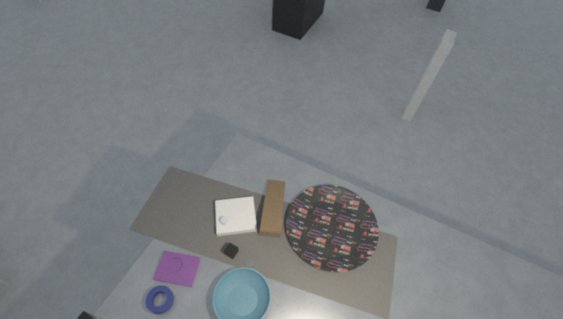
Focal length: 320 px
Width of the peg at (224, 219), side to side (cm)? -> 1.9
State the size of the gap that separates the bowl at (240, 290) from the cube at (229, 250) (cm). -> 3.7
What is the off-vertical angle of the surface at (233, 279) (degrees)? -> 48
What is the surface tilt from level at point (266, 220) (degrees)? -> 16
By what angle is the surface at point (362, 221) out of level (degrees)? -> 21
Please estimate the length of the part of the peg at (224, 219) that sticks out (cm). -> 1.2
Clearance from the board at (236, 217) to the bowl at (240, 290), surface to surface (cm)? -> 10.2
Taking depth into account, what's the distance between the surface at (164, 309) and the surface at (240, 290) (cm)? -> 16.9
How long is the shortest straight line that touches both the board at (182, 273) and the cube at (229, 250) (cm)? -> 5.6
